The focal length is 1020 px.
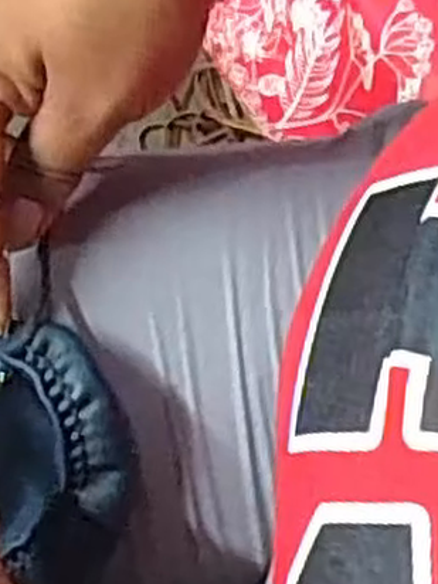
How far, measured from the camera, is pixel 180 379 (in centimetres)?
31.2

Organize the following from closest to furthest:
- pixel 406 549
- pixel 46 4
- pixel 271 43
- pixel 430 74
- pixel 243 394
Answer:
pixel 406 549 → pixel 46 4 → pixel 243 394 → pixel 430 74 → pixel 271 43

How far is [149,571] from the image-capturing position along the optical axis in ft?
1.11

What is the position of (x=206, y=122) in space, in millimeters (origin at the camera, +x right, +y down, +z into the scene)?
(-10, -140, 833)

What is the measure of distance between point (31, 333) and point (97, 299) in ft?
0.08

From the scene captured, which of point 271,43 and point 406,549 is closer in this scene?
point 406,549

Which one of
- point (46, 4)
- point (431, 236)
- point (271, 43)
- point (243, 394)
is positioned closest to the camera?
point (431, 236)

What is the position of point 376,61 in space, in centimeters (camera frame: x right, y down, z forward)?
(7.5, -11.1, 48.6)

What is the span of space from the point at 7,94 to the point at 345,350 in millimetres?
120

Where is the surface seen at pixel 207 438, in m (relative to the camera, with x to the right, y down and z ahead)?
(-0.004, 0.043, 0.314)

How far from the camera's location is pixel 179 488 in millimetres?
318

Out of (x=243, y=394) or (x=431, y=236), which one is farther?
(x=243, y=394)

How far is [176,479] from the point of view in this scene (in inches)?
12.48

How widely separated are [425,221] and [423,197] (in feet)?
0.04

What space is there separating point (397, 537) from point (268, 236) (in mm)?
141

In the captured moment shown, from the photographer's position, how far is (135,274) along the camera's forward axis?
1.041ft

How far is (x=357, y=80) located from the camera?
503mm

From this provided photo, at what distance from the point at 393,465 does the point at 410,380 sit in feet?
0.06

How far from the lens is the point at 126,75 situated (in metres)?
0.28

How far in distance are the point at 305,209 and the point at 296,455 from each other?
0.384 feet

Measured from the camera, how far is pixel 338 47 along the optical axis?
0.53m

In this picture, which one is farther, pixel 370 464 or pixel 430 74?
pixel 430 74

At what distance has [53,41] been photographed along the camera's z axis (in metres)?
0.27
